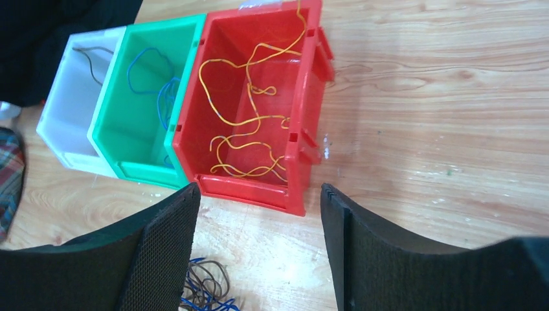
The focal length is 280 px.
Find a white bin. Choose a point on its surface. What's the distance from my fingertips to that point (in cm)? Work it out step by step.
Where the fingertips would meet: pixel (260, 190), depth ~ 14.9 cm
White bin: pixel (61, 138), depth ~ 37.9 cm
Forward = object depth - fingertip depth = 37.9 - 14.9 = 23.0 cm
Right of the fingertips ~ -28.4 cm
Down from the fingertips ~ -4.0 cm
Straight-line distance = sqrt(forward**2 + right**2 + down**2) = sqrt(23.0**2 + (-28.4)**2 + (-4.0)**2) = 36.8 cm
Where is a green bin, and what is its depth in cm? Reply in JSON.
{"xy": [107, 124], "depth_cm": 31.2}
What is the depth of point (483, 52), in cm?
24.1
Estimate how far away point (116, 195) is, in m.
0.384
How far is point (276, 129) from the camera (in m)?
0.302
